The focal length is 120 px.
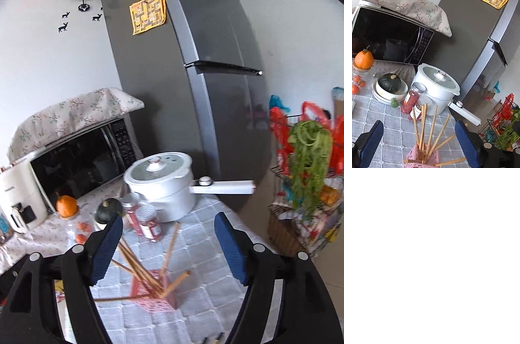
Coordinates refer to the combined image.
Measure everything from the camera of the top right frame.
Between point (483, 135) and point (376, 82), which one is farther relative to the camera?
point (483, 135)

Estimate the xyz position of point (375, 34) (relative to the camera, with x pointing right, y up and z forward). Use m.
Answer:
(-0.261, 0.228, 0.442)

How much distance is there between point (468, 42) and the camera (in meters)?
0.71

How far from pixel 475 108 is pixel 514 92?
1.57m

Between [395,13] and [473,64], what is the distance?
0.52m

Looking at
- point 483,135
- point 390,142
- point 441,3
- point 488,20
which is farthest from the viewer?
point 441,3

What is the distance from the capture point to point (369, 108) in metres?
0.41

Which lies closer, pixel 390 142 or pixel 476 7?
pixel 390 142

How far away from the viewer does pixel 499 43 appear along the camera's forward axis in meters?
0.59

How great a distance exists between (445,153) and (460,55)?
1.912 feet

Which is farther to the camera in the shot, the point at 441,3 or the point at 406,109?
the point at 441,3

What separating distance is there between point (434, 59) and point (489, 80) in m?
0.49

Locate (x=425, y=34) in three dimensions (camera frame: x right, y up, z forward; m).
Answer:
(-0.054, 0.282, 0.621)

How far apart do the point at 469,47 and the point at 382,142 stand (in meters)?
0.70

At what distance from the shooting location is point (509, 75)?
2.34 meters

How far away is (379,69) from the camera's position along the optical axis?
2.000 feet

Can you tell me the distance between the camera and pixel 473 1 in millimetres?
654

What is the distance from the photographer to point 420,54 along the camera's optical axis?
69.1 centimetres

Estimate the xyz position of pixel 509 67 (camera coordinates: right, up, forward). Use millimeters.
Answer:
(1743, 416, 2355)

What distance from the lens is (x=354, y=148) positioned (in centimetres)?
5.7

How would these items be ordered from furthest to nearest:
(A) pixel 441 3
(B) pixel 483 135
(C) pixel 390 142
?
1. (A) pixel 441 3
2. (B) pixel 483 135
3. (C) pixel 390 142

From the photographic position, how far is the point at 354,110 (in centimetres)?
35.3

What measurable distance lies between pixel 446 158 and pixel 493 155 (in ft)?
1.36
